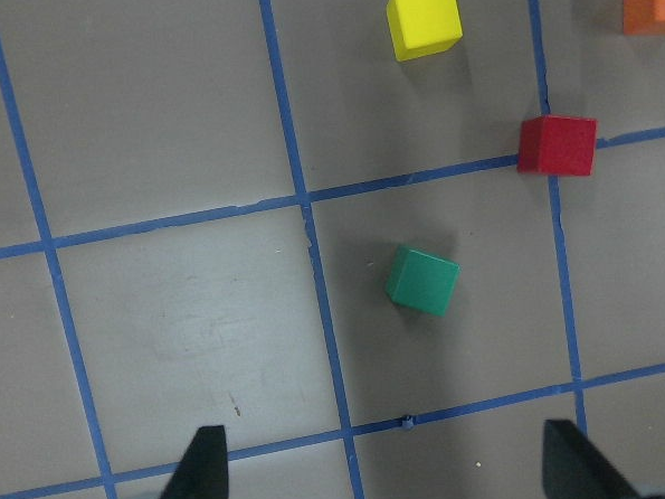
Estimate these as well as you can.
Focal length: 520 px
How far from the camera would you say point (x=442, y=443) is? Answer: about 527mm
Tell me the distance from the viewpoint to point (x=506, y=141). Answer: about 491mm
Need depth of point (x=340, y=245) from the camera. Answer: about 495mm
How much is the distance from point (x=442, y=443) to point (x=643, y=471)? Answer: about 222mm
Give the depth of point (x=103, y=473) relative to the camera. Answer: about 513mm
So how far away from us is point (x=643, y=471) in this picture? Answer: about 543mm
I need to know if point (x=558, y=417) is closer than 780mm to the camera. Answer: yes
